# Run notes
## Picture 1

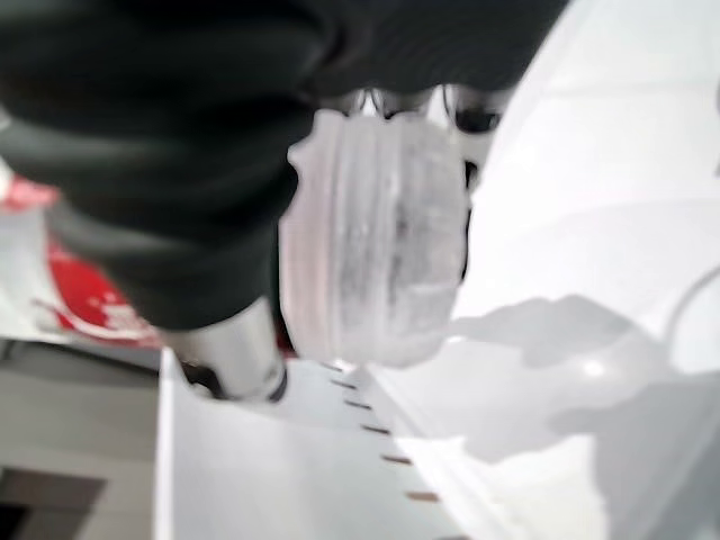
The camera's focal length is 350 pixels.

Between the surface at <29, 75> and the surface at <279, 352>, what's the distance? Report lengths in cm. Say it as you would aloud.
Seven centimetres.
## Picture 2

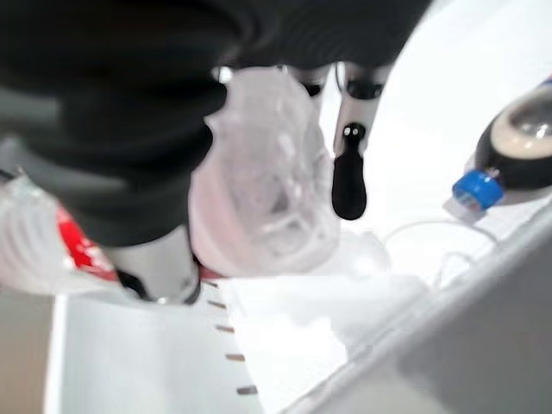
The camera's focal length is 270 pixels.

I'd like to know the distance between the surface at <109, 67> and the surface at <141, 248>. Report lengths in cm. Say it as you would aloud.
Four centimetres.
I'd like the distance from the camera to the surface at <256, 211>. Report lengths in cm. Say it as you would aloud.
Nine centimetres.
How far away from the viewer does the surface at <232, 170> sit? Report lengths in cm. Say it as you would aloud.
Nine centimetres.
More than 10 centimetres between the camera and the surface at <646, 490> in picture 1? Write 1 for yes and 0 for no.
1
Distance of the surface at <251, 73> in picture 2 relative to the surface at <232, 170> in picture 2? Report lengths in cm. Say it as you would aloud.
Three centimetres.
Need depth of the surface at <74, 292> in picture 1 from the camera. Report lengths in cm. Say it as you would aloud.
Ten centimetres.
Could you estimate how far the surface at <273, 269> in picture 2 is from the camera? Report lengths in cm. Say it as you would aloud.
Eleven centimetres.
